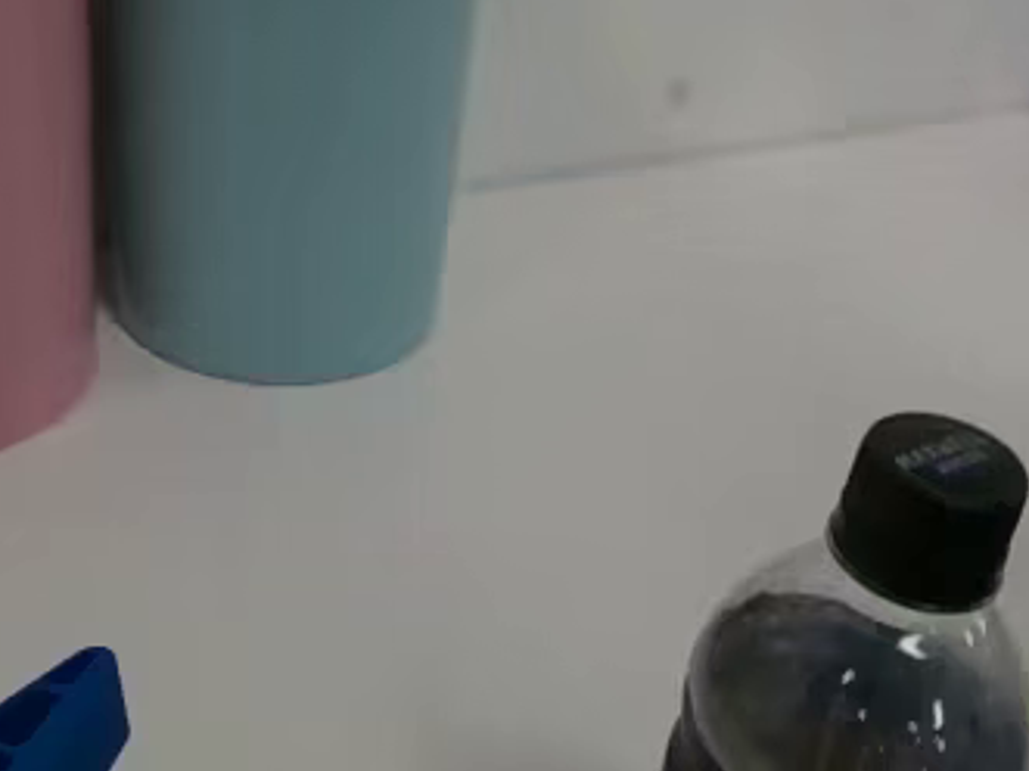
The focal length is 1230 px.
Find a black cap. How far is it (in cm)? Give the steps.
Pixel: (931, 502)
Edges: (848, 484), (1013, 539)
Apparent size = √((1013 - 848)² + (539 - 484)²) = 174 px
Physical size ≈ 2.9 cm
Depth = focal length · physical size / apparent size = 1230 · 2.9 / 174 = 20.5 cm
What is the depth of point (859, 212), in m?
0.79
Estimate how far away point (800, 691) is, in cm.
22.1
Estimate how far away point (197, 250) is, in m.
0.49
